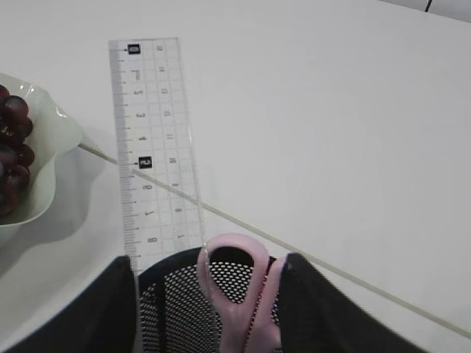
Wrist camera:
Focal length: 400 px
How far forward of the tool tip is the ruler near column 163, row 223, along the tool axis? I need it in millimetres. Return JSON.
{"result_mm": 31}

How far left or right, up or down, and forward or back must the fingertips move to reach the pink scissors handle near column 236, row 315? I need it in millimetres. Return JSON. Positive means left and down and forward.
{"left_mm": -12, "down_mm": 37, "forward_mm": 19}

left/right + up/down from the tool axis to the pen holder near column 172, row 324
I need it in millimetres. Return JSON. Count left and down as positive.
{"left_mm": 14, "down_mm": 52}

